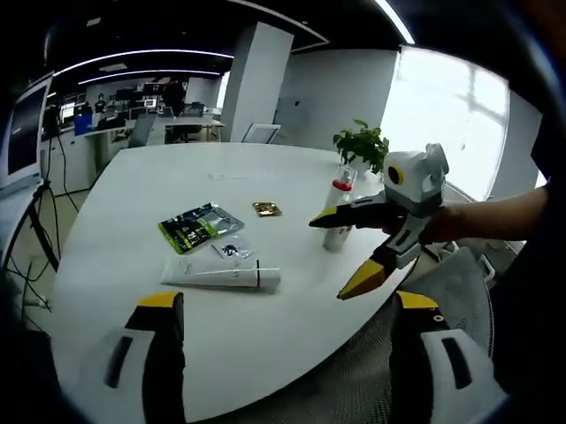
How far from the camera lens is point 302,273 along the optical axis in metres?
0.319

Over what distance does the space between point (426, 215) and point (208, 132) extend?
3.975 meters

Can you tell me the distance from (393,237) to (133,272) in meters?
0.377

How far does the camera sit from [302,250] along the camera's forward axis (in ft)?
1.230

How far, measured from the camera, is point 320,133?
3.073m

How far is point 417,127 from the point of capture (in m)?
1.866

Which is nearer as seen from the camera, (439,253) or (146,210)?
(146,210)

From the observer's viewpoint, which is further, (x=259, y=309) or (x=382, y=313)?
(x=382, y=313)

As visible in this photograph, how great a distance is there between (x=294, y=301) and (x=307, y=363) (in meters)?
0.103

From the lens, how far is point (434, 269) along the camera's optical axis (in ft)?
0.896

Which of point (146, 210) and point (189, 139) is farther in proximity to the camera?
point (189, 139)

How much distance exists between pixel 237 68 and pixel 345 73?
179.8 centimetres

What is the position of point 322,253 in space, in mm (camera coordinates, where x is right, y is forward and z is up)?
(72, 378, -88)

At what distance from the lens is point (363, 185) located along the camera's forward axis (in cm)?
92.4

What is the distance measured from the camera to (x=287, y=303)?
258 millimetres

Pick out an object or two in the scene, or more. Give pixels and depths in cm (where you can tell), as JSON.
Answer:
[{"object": "green sachet", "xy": [199, 226], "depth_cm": 35.7}, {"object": "small clear sachet", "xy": [232, 251]}, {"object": "mesh chair", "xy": [451, 283]}, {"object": "red cap", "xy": [342, 185], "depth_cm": 38.4}, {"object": "white table", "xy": [168, 177], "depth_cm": 52.6}, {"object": "white tube", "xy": [221, 275], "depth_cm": 25.1}]

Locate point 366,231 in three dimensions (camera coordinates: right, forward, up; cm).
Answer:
(22.6, 50.2, -5.8)

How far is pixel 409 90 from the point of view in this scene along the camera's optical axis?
178.6 centimetres
